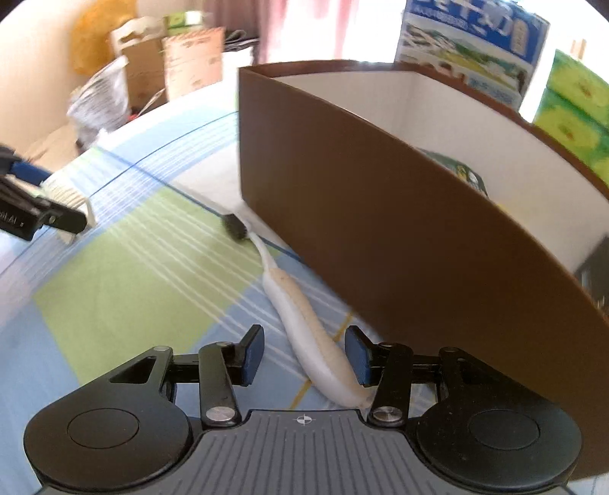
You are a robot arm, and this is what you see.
Prompt: depth of pixel column 310, row 314
(Unit: millimetres) Format: JSON
Response: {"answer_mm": 157}

Prompt: Give an estimate of the distance between pixel column 196, row 247 and pixel column 162, row 326. (Unit: millimetres) Format: JSON
Response: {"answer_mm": 67}

Prompt: Which object has the greater depth, pixel column 405, row 70 or pixel column 222, row 319? Format: JSON
Response: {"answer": "pixel column 405, row 70"}

